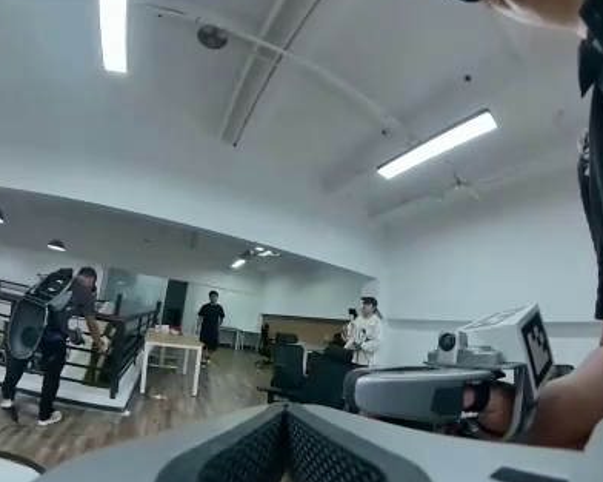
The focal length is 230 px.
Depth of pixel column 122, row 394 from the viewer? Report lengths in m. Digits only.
1.77
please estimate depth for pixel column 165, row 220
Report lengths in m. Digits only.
2.37
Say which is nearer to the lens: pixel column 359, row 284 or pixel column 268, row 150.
pixel column 268, row 150
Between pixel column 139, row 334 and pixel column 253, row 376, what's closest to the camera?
pixel column 139, row 334
